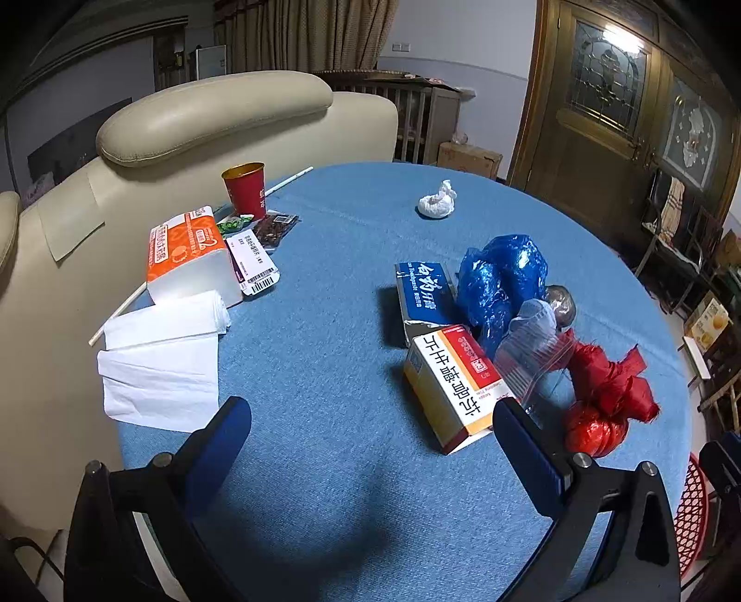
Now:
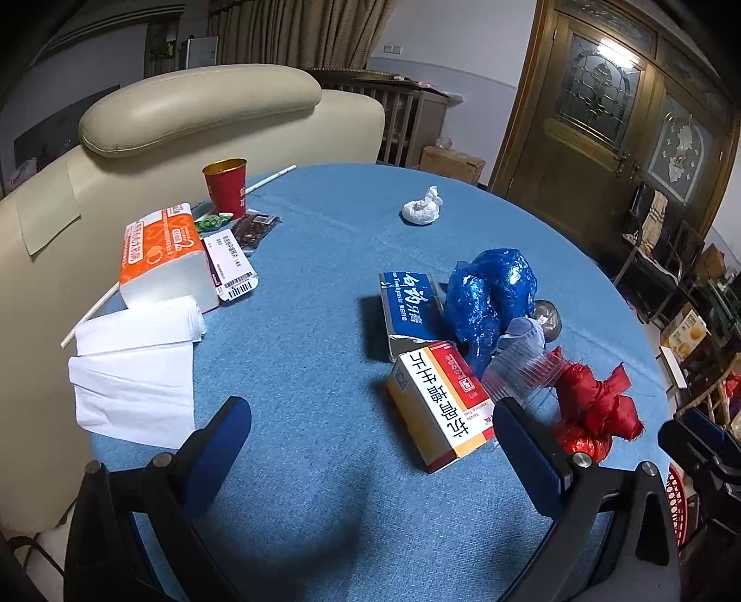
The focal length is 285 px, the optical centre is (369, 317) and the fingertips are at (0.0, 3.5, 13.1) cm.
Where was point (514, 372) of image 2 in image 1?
[527, 353]
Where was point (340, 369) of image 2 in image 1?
[359, 355]
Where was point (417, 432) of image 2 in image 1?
[432, 413]
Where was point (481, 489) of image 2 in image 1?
[496, 471]
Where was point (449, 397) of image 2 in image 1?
[461, 377]
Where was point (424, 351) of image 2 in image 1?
[437, 334]
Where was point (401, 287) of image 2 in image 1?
[416, 276]
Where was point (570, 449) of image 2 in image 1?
[585, 431]
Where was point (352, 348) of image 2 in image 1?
[370, 335]
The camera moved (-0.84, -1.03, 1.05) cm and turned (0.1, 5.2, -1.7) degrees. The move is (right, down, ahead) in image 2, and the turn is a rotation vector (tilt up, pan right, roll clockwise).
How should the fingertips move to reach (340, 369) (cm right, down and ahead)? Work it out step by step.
Match in image 1: (359, 355)
Lens distortion: too large to triangulate
Depth ≈ 23.6 cm
Right of the camera = (x − centre x) × depth ÷ focal length = (340 − 369) × 23.6 ÷ 285 = -2.4 cm
Down from the camera = (y − centre y) × depth ÷ focal length = (369 − 317) × 23.6 ÷ 285 = 4.3 cm
Offset = (right, down, depth) − fingertips = (-2.4, 4.3, 23.6) − (0.0, 3.5, 13.1) = (-2.4, 0.8, 10.5) cm
Is that point where the fingertips would close? no
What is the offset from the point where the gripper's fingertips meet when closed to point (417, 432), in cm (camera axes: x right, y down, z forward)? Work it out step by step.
Match in image 1: (432, 413)
Lens distortion: too large to triangulate
Depth ≈ 19.0 cm
Right of the camera ≈ 3.5 cm
Down from the camera ≈ 8.2 cm
Offset = (right, down, depth) − fingertips = (3.5, 8.2, 19.0) − (0.0, 3.5, 13.1) = (3.5, 4.7, 5.9) cm
Is that point where the fingertips would close? no
